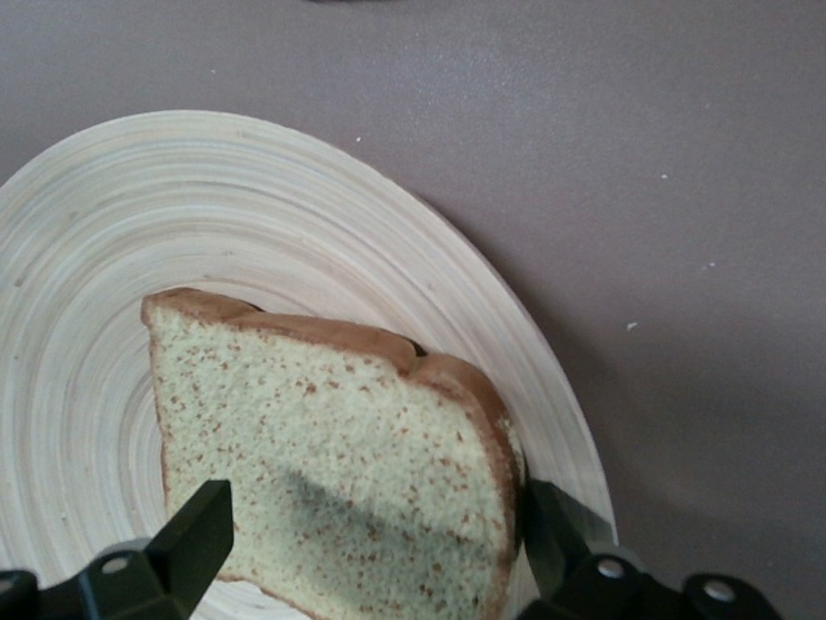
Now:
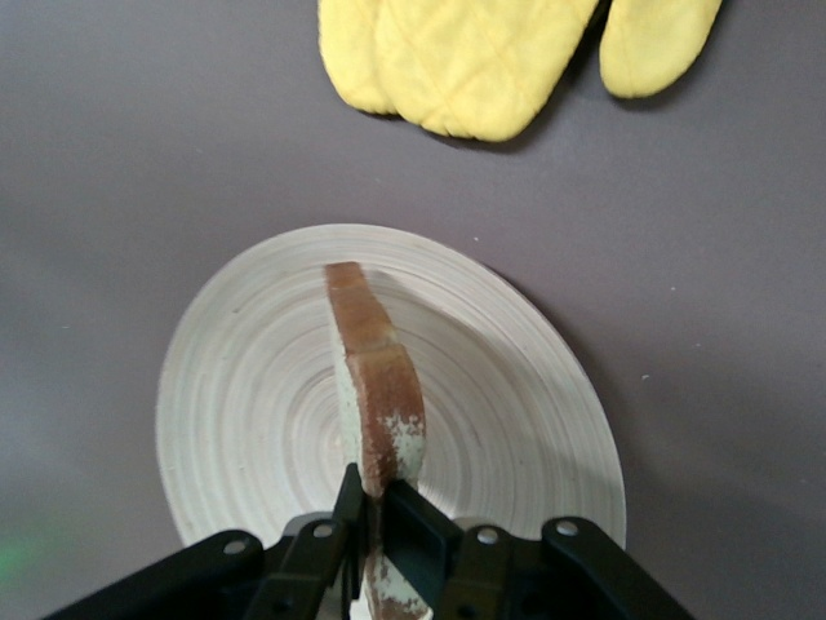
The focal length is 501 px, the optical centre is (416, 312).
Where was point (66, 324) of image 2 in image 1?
out of view
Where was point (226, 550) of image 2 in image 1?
on the gripper
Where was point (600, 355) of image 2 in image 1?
[561, 300]
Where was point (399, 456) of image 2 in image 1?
moved
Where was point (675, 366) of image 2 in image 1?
[679, 305]
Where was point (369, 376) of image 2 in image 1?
moved
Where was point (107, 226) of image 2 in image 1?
out of view
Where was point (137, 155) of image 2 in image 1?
out of view
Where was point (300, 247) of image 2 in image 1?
[84, 167]
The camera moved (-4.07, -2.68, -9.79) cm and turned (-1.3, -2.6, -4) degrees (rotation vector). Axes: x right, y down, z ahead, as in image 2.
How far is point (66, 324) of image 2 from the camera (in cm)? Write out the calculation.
Same point in image 1: out of view, so can't triangulate
Depth ≈ 41.5 cm
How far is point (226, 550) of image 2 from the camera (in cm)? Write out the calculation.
Same point in image 1: it moves with the camera, so can't triangulate
Depth ≈ 10.8 cm
